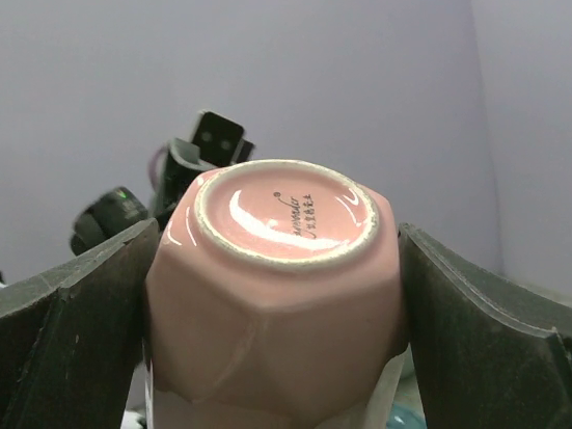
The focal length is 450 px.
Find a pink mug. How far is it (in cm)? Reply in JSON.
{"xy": [275, 289], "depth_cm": 9.5}
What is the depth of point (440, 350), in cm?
10.3
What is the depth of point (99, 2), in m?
0.704
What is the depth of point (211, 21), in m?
0.754
